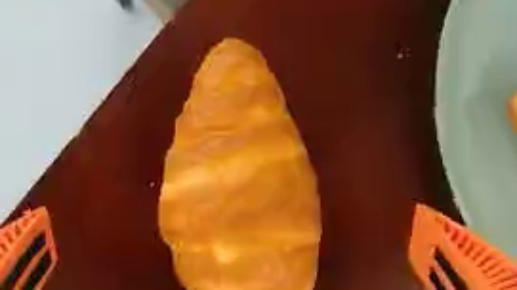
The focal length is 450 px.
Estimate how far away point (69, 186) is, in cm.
22.0
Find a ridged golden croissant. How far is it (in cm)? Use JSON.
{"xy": [241, 197], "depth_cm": 17.6}
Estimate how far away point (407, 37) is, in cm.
22.9
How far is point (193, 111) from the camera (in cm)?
19.8
